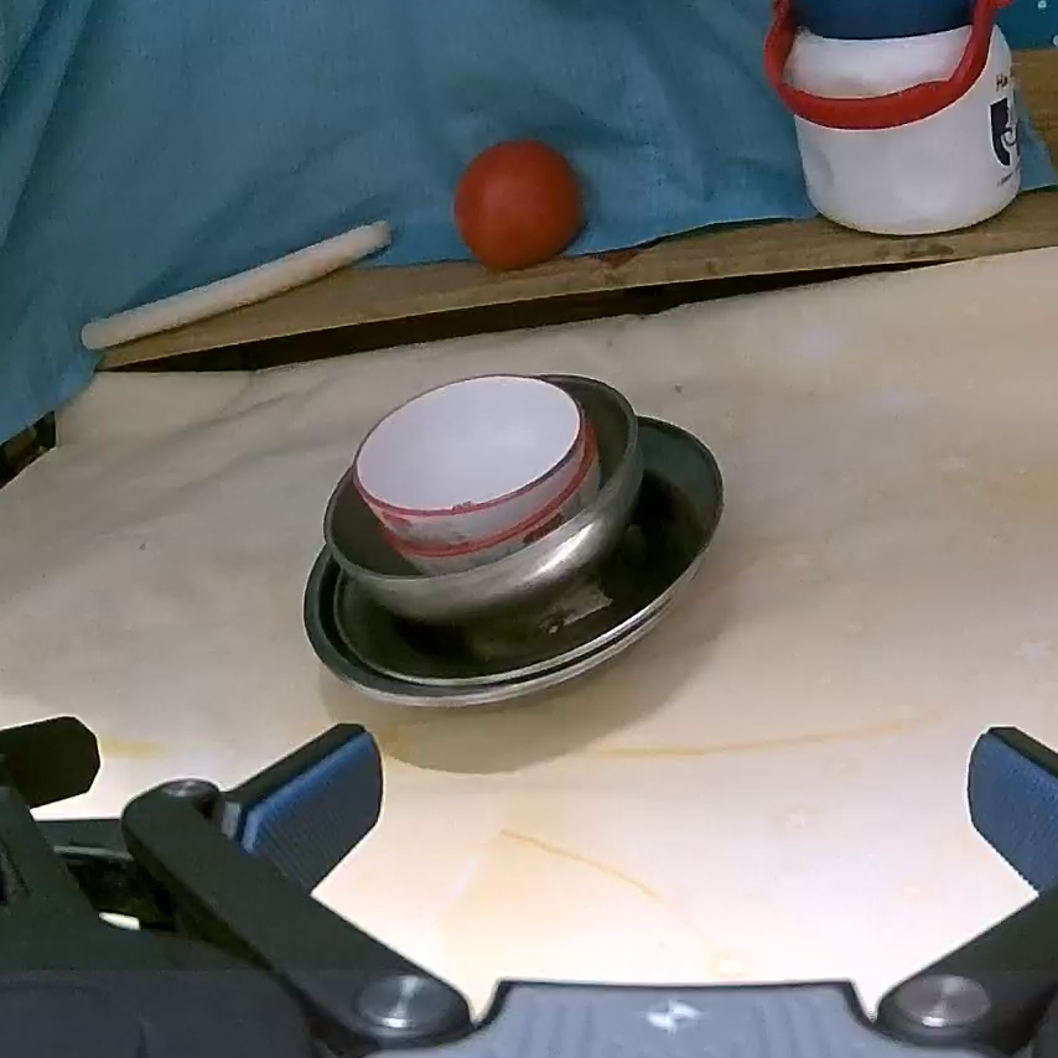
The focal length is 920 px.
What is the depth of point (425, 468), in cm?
33.0
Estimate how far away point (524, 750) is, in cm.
30.6
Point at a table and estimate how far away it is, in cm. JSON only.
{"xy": [1037, 520], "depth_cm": 34.4}
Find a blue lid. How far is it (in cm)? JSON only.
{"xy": [883, 1], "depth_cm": 34.9}
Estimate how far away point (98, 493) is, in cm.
50.4
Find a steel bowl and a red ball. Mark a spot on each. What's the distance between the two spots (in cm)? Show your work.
Steel bowl: pixel (566, 564), depth ≈ 30.5 cm
Red ball: pixel (519, 205), depth ≈ 45.4 cm
Offset in the image plane ≈ 18.3 cm
Depth offset = 45.4 - 30.5 = 14.9 cm
Straight-line distance = √(offset in the image plane² + depth offset²) = √(18.3² + 14.9²) = 23.6 cm
